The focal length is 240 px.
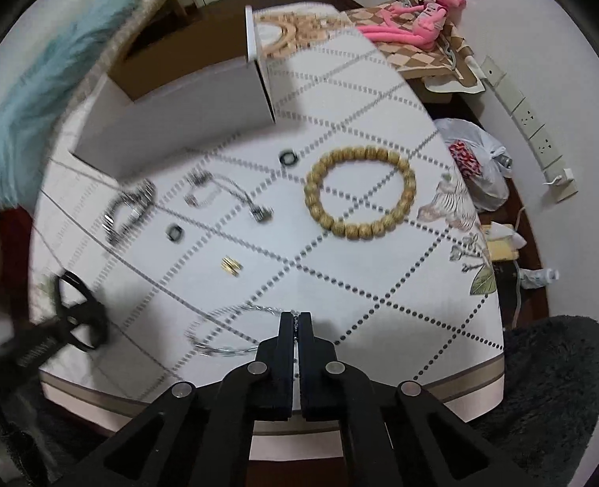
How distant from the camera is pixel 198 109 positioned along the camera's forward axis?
0.151m

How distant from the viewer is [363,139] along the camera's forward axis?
0.570 feet

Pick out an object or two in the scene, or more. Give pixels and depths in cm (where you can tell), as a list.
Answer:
- plastic bag (478, 162): 42.6 cm
- wooden bead bracelet (361, 230)
- thin silver chain bracelet (222, 350)
- pendant necklace (227, 187)
- pink plush toy (422, 17)

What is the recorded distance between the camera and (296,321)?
4.58 inches

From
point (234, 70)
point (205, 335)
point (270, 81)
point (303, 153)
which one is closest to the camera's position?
point (234, 70)

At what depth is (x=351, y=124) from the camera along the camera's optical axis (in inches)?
7.01

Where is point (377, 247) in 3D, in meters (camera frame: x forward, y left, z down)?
(0.153, -0.051, 0.002)

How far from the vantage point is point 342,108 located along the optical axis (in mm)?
183

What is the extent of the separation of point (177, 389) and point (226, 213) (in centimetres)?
13.0

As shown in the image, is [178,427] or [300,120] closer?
[178,427]

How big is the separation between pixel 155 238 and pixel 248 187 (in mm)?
87

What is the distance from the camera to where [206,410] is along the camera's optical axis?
6.0cm

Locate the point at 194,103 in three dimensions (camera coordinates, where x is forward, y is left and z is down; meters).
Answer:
(0.144, 0.075, -0.104)

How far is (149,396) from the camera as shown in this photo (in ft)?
0.469

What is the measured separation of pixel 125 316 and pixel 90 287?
6.5 cm

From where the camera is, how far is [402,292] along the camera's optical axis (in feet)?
0.475

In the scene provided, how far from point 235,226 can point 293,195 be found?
0.153 ft

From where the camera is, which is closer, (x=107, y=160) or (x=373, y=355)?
(x=373, y=355)
